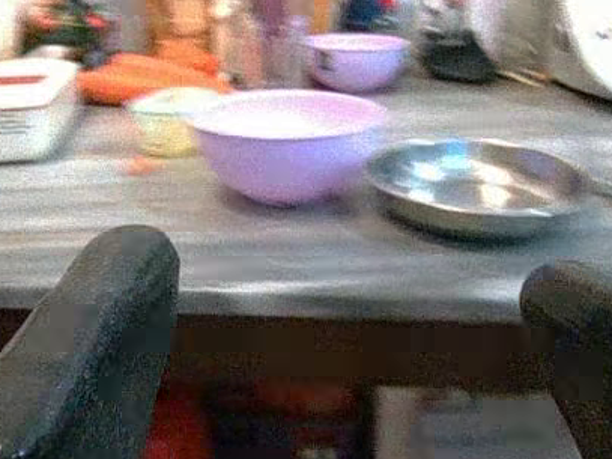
Find the distance between the surface at [501, 304] and the camera. (Unit: cm)
Answer:
Approx. 33.9 centimetres.
Which is farther out, the surface at [536, 97] or the surface at [318, 426]?
Answer:
The surface at [318, 426].
From the camera, how far is the surface at [379, 405] in cm?
Answer:
Approx. 94.8 centimetres.
What distance separates the surface at [442, 152] from the camera in cm?
Answer:
Approx. 48.1 centimetres.
How far apart are the surface at [442, 152] and the surface at [115, 5] in real space, point to point in cm?
Answer:
Approx. 62.1 centimetres.
Find the real distance, not the image one, between the surface at [501, 304] and the surface at [566, 9]. (Unit: cm)
Answer:
Approx. 51.9 centimetres.
I'm wondering how far the surface at [379, 405] is from the surface at [318, 426]. (Unit: cm)
Answer:
Approx. 13.1 centimetres.
